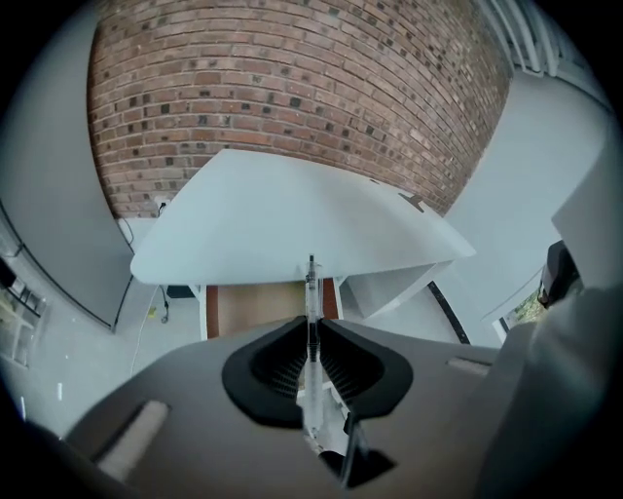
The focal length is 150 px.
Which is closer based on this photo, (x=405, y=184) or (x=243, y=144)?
(x=243, y=144)

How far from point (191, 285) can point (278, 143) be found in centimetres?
66.7

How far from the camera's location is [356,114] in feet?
1.726

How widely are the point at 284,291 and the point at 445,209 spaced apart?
1.779m

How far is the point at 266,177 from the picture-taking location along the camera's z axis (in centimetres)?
35.6

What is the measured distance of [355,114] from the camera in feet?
1.728

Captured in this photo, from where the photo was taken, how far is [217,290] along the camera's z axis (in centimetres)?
33.2

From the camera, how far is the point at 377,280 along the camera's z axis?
34.24 inches

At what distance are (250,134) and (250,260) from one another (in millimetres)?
627

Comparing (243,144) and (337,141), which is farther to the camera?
(337,141)

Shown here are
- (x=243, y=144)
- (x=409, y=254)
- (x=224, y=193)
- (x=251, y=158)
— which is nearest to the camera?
(x=224, y=193)

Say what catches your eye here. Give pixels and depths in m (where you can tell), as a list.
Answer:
- clear pen [310, 287]
- brick wall [291, 88]
- drawer [254, 306]: 0.359 m

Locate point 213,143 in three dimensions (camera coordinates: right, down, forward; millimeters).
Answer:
(-412, -446, 483)

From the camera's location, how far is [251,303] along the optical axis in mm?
359

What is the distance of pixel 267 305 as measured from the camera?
371 mm

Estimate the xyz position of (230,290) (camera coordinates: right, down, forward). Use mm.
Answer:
(-210, 113, 350)

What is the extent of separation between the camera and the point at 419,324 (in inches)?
40.82

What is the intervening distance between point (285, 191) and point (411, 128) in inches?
34.51
